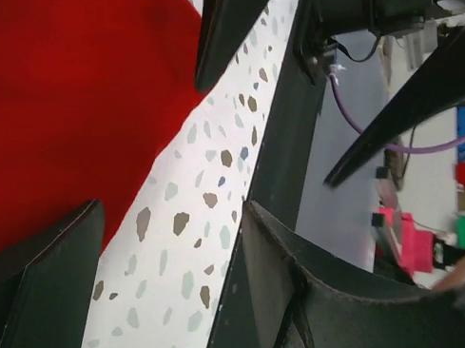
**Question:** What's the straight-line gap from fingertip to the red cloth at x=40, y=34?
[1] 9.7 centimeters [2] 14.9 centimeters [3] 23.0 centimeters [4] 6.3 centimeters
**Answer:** 1

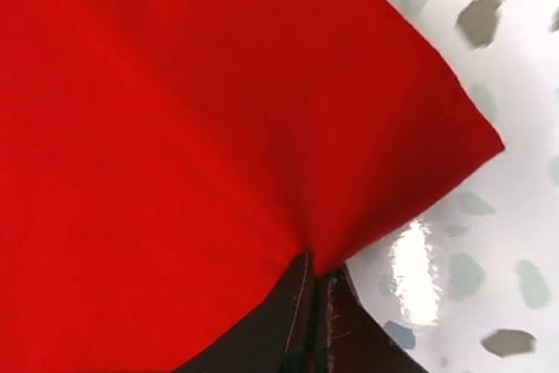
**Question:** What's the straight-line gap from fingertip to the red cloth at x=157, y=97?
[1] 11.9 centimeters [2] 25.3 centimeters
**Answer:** 1

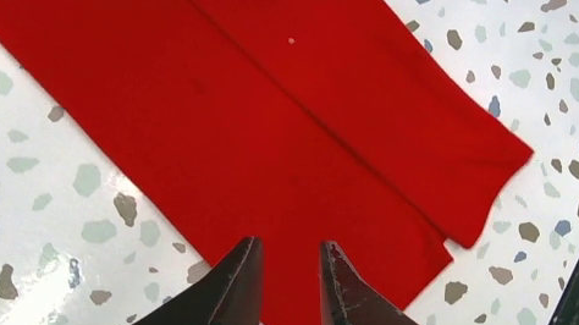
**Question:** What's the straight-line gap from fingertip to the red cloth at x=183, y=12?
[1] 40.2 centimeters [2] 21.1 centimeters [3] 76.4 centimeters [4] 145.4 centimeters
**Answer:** 2

